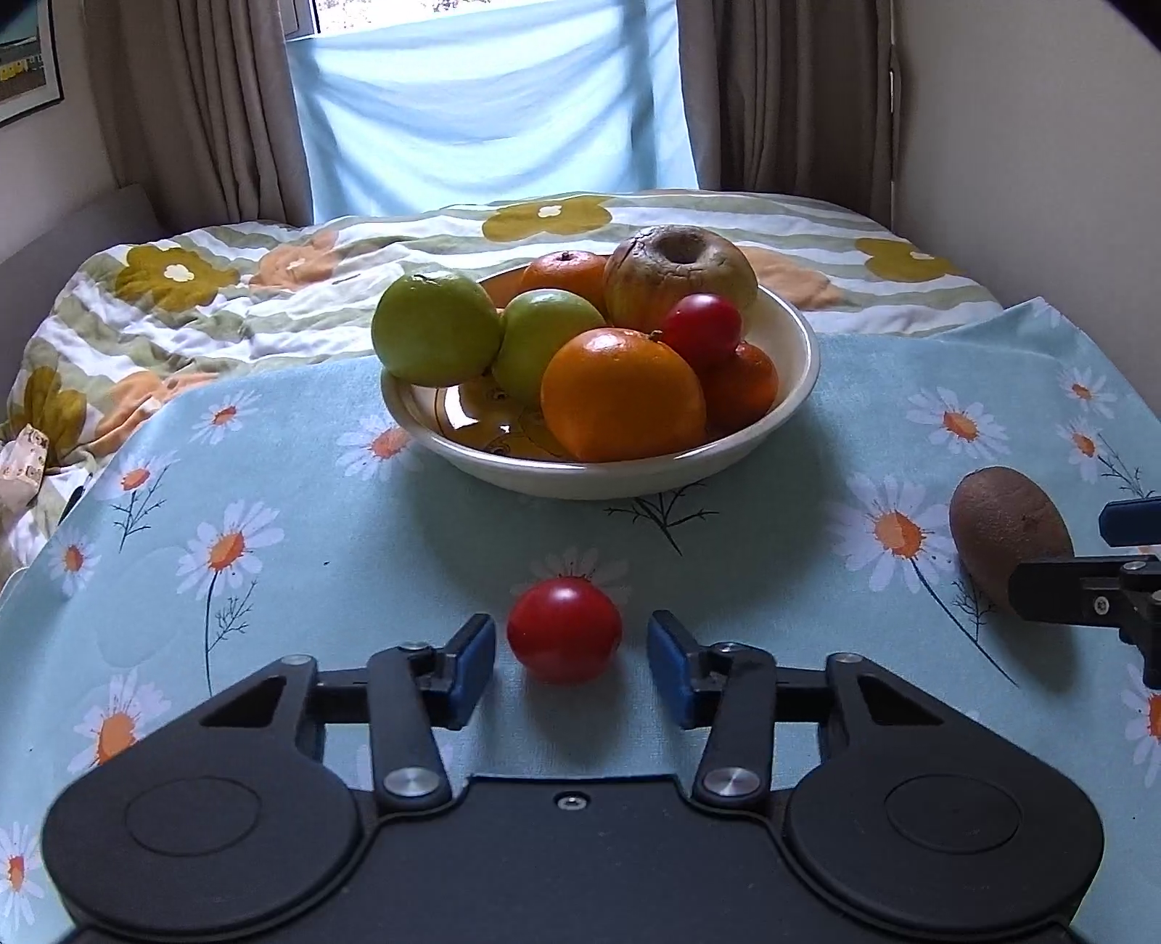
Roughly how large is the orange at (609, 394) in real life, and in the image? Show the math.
Physical span ≈ 5.4 cm
Edges: (542, 400), (699, 386)
Apparent span = √((699 - 542)² + (400 - 386)²) = 158 px
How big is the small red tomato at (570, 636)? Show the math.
Physical span ≈ 3.1 cm
Edges: (525, 591), (604, 670)
Apparent span = √((604 - 525)² + (670 - 591)²) = 112 px
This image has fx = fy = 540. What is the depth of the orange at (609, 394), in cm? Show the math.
Depth = focal length × physical span / apparent span = 540 × 5.4 / 158 = 18.5 cm
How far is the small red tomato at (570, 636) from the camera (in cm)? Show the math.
Depth = focal length × physical span / apparent span = 540 × 3.1 / 112 = 14.9 cm
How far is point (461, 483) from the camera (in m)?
0.22
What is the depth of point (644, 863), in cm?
4.9
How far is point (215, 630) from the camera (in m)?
0.18
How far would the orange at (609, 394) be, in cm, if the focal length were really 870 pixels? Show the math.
Depth = focal length × physical span / apparent span = 870 × 5.4 / 158 = 29.7 cm
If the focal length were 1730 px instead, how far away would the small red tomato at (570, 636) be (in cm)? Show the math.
Depth = focal length × physical span / apparent span = 1730 × 3.1 / 112 = 47.9 cm
